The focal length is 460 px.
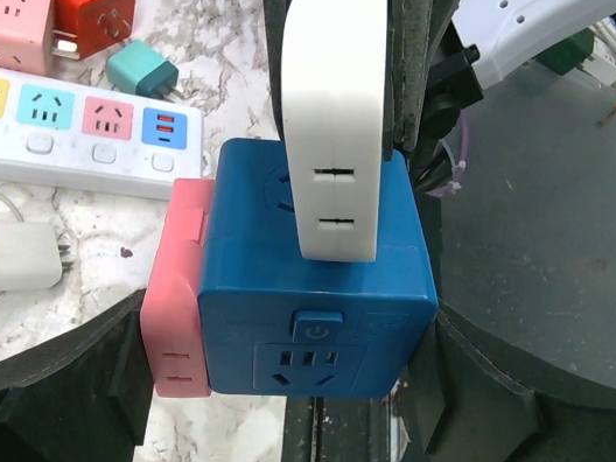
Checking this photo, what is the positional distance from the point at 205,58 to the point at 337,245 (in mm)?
405

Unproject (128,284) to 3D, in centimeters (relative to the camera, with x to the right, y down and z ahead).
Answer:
(-13.2, 3.9, 33.5)

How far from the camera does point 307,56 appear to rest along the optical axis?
0.236 feet

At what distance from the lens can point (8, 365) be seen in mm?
85

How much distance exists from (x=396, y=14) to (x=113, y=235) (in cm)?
30.4

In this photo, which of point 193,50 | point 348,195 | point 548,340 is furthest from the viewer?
point 548,340

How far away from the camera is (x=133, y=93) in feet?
1.261

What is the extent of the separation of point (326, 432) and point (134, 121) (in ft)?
0.933

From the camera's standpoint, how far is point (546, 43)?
352mm

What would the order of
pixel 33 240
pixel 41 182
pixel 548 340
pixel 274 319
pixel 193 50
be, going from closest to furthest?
1. pixel 274 319
2. pixel 33 240
3. pixel 41 182
4. pixel 193 50
5. pixel 548 340

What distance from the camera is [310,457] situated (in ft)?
1.121

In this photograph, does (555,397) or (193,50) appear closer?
(555,397)

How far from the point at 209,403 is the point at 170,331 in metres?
0.229

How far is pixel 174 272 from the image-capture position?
0.124m

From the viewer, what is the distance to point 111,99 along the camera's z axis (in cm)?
35.6

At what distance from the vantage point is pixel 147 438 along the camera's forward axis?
0.983ft

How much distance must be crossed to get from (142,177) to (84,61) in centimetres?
13.8

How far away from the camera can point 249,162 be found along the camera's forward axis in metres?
0.132

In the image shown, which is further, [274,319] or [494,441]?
[274,319]

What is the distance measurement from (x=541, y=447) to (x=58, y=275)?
12.04 inches

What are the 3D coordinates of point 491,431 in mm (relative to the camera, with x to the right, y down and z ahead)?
(33, 36, 81)

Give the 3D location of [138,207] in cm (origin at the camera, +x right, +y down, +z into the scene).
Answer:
(-13.5, -1.9, 36.2)

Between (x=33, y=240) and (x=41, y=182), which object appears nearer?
(x=33, y=240)
